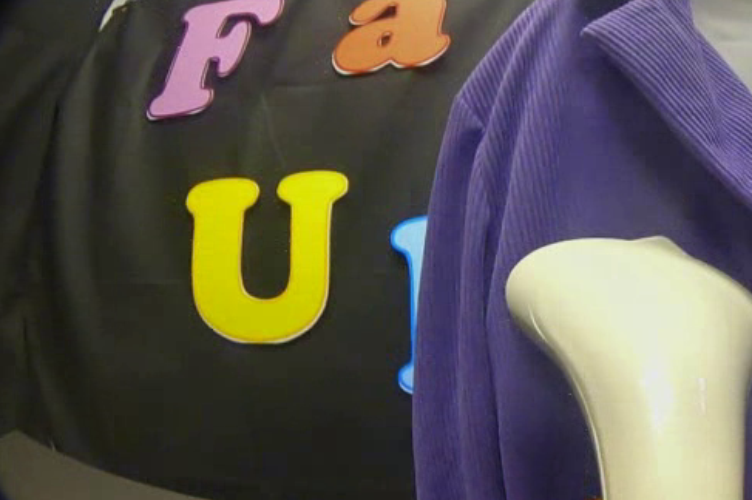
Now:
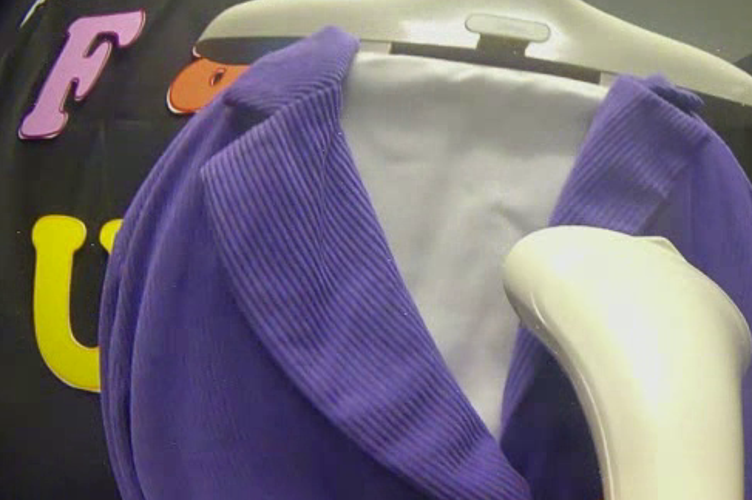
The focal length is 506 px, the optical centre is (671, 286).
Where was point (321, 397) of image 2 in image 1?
[738, 177]
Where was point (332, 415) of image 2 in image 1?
[747, 190]
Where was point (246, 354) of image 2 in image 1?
[647, 159]
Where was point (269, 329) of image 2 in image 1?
[689, 130]
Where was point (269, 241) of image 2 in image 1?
[675, 73]
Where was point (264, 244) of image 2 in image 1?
[672, 74]
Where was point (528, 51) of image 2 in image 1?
out of view
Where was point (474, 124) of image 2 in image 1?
out of view
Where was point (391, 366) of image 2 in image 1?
out of view
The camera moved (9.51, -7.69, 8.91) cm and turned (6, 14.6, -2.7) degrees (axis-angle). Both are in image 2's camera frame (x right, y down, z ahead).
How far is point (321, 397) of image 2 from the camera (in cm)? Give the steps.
Match in image 1: (738, 177)
Lens distortion: too large to triangulate
Depth ≈ 14.1 cm
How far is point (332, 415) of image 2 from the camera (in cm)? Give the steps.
Match in image 1: (747, 190)
Lens distortion: too large to triangulate
Depth ≈ 14.1 cm
